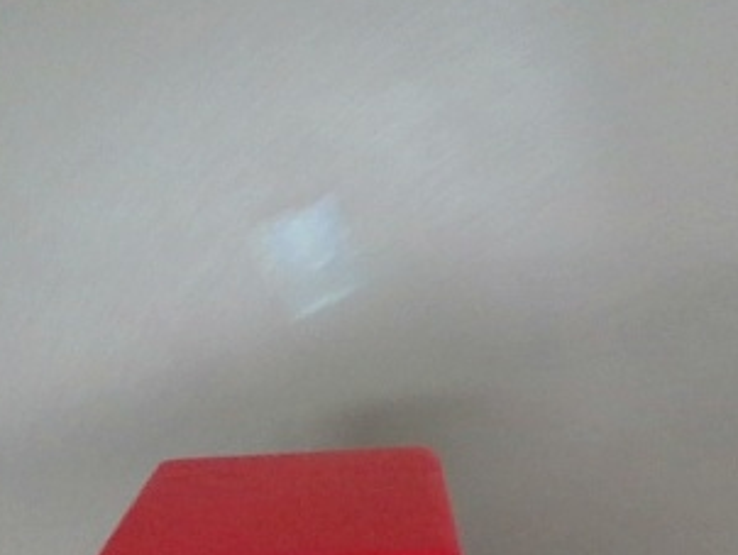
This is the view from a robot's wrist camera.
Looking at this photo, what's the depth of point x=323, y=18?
Roughly 289 millimetres from the viewpoint.
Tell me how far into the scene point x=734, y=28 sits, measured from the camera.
About 297 millimetres.
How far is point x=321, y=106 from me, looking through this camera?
289 millimetres, roughly.
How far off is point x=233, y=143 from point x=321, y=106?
My estimate is 28 millimetres.
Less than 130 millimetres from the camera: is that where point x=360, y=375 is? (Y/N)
N
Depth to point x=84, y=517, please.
Depth: 286 millimetres.
